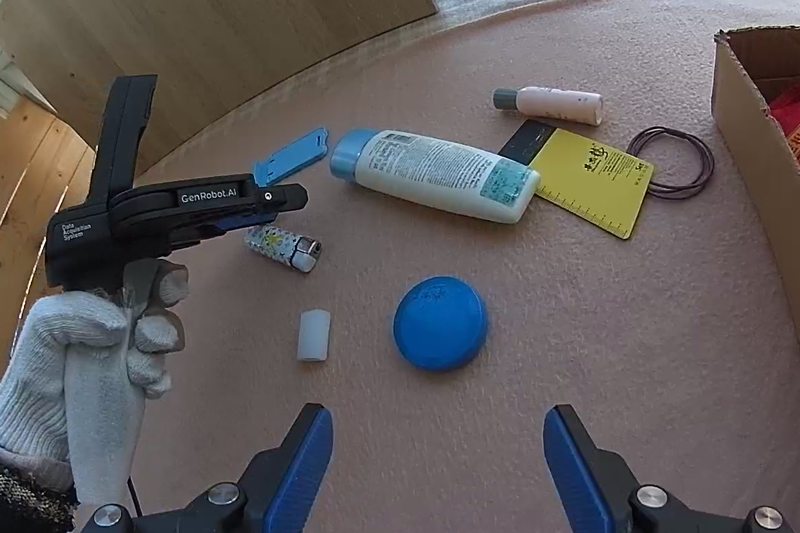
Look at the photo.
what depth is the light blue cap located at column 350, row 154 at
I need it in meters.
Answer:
0.266 m
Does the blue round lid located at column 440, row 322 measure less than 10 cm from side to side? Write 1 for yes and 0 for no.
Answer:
1
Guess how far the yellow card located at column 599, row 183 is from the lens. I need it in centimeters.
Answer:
21.6 cm
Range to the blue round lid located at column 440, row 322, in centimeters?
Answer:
21.2 cm
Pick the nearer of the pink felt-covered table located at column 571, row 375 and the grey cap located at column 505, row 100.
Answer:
the pink felt-covered table
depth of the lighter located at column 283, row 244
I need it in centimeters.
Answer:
28.7 cm
